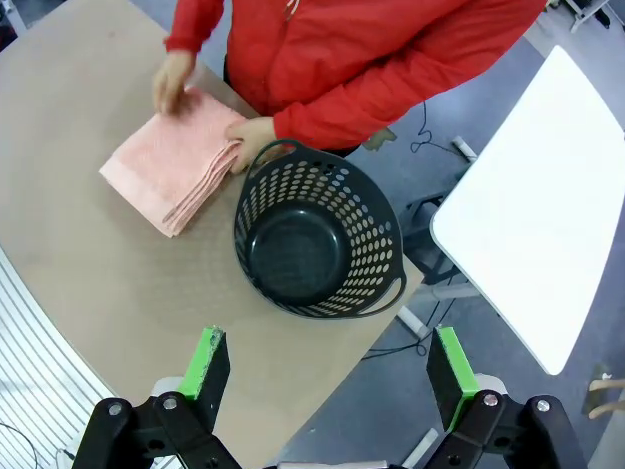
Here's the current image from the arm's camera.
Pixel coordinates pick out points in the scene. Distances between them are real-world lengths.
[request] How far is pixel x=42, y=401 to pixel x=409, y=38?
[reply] Roughly 1053 millimeters in a straight line.
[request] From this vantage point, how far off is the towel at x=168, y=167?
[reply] The camera is 615 millimeters from the towel at x=168, y=167.
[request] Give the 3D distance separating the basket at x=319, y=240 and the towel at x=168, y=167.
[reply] Straight line: 321 millimeters.
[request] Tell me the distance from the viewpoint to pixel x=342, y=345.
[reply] Looks like 683 millimeters.
